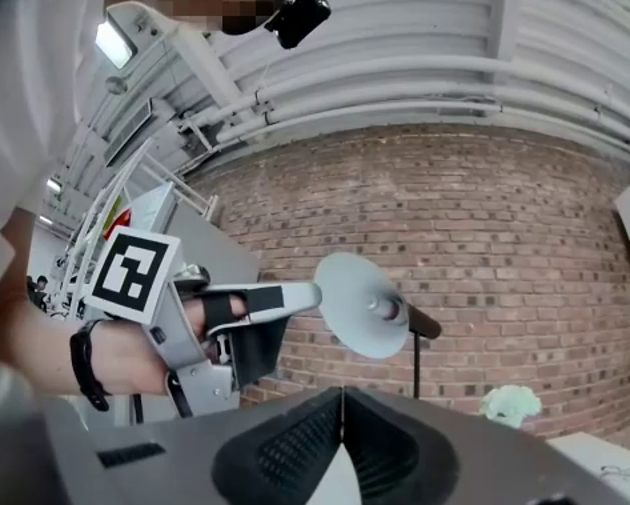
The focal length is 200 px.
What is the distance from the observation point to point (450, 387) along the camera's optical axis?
1.747 feet

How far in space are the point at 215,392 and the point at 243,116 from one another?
184.5 centimetres

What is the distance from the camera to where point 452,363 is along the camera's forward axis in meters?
0.57

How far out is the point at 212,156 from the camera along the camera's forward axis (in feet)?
6.37

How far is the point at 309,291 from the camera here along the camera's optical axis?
0.18 metres

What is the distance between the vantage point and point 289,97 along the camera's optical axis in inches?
49.36

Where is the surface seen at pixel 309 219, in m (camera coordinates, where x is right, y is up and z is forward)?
(-0.030, 0.181, 1.105)

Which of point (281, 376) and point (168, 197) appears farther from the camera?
point (281, 376)

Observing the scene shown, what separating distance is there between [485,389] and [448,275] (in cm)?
48.4

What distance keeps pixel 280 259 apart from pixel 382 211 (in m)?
0.58

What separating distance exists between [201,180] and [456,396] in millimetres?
2434

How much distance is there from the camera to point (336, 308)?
297mm

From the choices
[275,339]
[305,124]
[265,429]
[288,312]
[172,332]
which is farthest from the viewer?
[305,124]

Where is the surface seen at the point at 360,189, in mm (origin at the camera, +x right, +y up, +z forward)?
(240, 347, 1076)

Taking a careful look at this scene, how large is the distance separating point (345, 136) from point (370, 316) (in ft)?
4.62

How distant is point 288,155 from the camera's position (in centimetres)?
146.7

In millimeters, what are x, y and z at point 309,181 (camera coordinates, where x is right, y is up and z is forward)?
(-38, 438, 1244)

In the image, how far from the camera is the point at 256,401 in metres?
0.78

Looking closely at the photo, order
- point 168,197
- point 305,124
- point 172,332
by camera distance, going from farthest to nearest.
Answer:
1. point 305,124
2. point 168,197
3. point 172,332

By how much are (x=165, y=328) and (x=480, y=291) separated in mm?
929

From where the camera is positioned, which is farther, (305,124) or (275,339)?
(305,124)

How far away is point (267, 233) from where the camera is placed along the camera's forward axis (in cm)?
117.5

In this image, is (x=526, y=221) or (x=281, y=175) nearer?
(x=526, y=221)
